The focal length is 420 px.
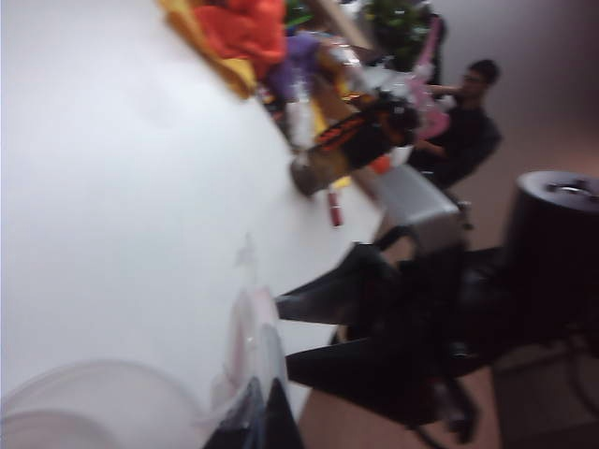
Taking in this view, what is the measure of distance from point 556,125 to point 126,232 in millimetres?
3865

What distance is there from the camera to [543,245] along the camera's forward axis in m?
0.258

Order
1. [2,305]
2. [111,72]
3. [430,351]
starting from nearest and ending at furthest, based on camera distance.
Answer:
1. [430,351]
2. [2,305]
3. [111,72]

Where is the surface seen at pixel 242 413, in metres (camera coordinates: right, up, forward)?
(-0.013, -0.037, 0.083)

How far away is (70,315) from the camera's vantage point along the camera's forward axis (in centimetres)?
30.0

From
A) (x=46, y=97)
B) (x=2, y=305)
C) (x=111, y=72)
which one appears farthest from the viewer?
(x=111, y=72)

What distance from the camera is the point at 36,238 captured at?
304 mm

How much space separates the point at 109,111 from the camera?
421 mm

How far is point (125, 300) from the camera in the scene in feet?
1.125

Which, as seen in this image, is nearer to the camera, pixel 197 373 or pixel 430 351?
pixel 430 351

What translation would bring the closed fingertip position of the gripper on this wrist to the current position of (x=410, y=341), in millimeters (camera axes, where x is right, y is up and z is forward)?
(66, -26, 141)

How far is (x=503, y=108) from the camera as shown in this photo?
3.500m

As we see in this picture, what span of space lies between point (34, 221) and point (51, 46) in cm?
18.7

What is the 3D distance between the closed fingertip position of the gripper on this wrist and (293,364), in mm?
142

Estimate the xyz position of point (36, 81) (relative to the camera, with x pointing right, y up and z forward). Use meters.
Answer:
(-0.230, 0.122, 0.361)

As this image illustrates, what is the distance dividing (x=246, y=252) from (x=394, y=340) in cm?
30.1

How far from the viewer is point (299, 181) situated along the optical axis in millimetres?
711

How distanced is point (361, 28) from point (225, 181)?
1.061 meters

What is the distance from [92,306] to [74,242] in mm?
51

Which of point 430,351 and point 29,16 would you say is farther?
point 29,16

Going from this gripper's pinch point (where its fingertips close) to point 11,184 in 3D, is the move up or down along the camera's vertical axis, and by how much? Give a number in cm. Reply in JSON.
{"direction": "up", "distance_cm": 6.7}

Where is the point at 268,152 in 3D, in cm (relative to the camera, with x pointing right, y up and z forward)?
(-6.3, 11.7, 67.9)

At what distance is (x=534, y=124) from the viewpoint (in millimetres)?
3500

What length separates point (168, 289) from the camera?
0.385 meters

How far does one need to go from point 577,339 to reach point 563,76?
3.734 meters

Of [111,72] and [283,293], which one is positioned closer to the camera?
[111,72]

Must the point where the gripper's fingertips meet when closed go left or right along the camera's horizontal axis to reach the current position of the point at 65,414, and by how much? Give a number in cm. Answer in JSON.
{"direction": "left", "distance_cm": 14.3}
